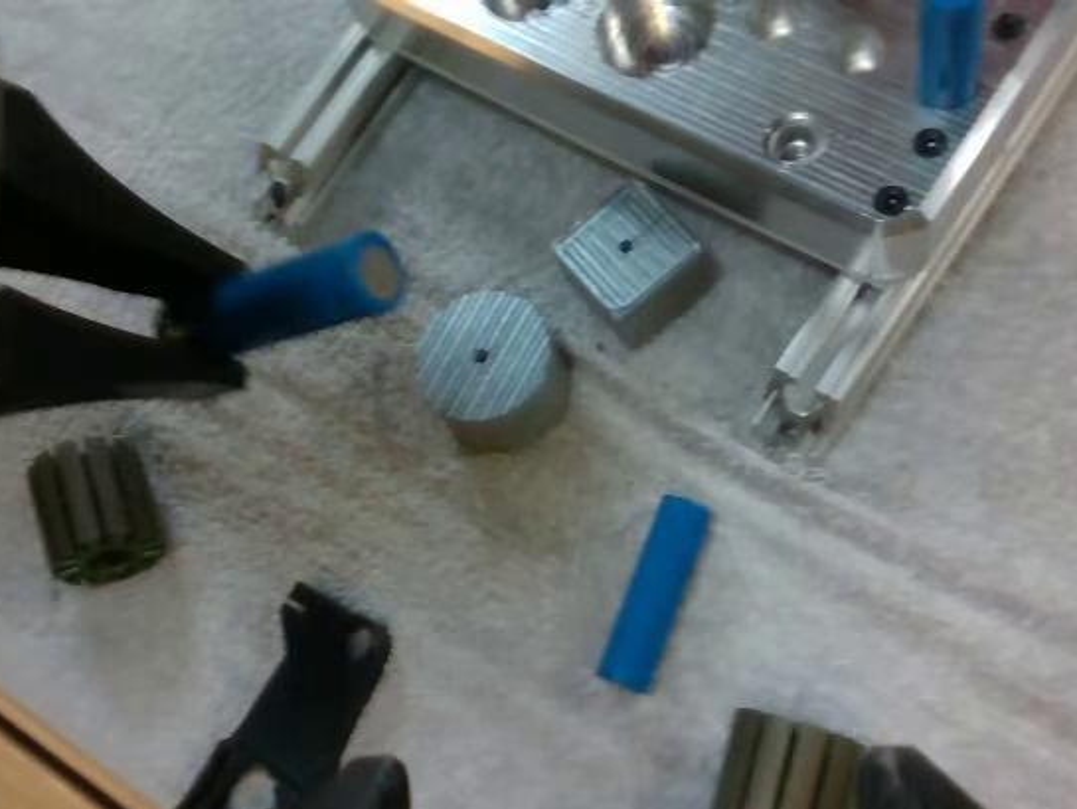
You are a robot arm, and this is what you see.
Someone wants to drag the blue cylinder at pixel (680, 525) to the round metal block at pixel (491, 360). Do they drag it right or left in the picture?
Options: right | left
left
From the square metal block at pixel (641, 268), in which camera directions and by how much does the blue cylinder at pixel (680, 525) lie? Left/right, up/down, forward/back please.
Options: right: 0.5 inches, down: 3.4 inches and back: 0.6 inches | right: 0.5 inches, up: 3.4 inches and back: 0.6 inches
right: 0.5 inches, down: 3.4 inches and back: 0.6 inches
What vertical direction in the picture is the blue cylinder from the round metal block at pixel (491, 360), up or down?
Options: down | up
down
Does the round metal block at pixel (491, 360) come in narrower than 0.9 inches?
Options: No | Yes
No
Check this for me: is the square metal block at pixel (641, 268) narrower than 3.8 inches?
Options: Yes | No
Yes
